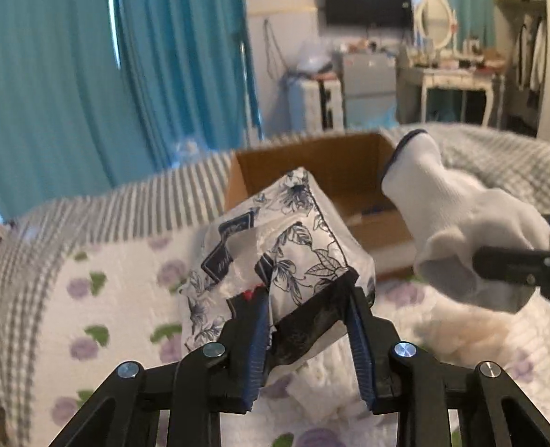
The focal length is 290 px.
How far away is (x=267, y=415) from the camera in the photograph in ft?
0.688

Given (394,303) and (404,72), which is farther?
(404,72)

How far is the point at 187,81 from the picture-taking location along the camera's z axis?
169.2 cm

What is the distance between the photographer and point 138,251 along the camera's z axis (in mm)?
382

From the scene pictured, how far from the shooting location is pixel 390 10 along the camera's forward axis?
150.5 cm

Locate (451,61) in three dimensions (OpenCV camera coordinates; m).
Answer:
(1.239, -1.189, 1.547)

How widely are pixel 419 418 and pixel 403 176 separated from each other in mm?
144

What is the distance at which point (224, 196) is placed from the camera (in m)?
0.456

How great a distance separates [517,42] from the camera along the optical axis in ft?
4.571

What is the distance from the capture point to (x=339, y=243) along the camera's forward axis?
0.378 ft

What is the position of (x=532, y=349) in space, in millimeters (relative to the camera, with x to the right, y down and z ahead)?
(253, 131, 181)

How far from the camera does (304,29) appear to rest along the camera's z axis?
1600 millimetres

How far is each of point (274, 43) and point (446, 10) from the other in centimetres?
136.7

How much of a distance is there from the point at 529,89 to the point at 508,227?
2670 millimetres

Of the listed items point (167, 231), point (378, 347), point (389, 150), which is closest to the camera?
point (378, 347)

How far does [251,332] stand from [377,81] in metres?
1.830

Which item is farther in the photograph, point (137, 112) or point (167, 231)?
point (137, 112)

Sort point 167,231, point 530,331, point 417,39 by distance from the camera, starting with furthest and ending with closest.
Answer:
point 417,39 > point 167,231 > point 530,331

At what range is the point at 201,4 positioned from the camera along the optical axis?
1.442 meters

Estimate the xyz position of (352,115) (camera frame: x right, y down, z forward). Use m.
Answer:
(0.463, -0.668, 1.640)

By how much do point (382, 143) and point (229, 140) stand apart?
5.683 ft

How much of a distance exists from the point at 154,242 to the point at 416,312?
1.152 ft

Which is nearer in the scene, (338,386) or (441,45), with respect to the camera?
(338,386)
